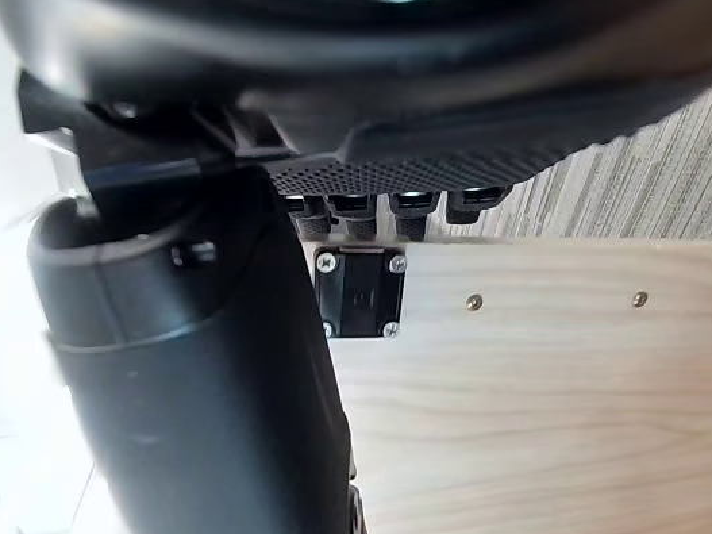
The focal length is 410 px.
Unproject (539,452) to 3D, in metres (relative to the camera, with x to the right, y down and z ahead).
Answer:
(0.116, 0.117, 0.249)

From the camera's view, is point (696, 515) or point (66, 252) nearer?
point (66, 252)

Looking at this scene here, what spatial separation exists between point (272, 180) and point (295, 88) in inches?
0.83

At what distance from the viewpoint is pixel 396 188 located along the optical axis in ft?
0.267

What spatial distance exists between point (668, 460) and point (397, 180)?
316 mm

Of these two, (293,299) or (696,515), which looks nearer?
(293,299)

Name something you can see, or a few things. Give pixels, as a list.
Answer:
- black latch (357, 292)

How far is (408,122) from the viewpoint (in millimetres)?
51

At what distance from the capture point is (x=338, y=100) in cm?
5.0

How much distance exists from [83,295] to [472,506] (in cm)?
27.6

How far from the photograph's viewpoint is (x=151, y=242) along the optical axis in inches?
1.76

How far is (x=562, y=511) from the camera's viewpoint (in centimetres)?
26.5

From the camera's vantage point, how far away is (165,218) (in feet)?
0.158

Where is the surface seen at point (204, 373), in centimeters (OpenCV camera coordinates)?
(-1.9, 1.3, 5.0)

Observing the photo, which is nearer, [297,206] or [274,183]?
[274,183]

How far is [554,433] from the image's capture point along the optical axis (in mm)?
246

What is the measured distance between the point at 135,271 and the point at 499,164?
0.053m

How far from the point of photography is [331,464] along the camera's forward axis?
0.066 metres
